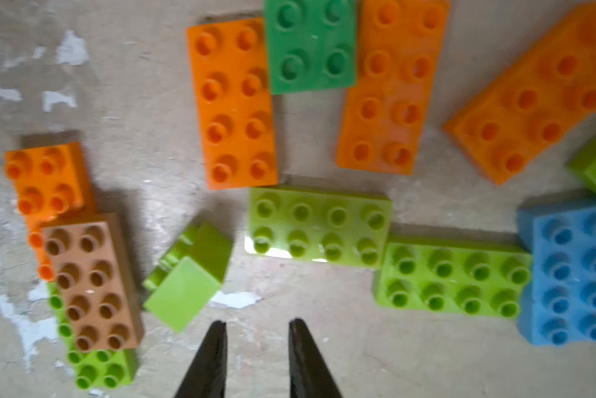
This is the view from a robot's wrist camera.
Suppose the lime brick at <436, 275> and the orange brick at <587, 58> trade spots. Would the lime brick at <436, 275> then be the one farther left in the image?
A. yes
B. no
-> B. no
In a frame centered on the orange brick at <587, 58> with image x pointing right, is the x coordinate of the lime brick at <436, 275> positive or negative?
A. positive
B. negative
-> B. negative
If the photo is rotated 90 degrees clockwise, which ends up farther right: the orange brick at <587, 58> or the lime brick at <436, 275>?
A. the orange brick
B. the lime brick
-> A. the orange brick
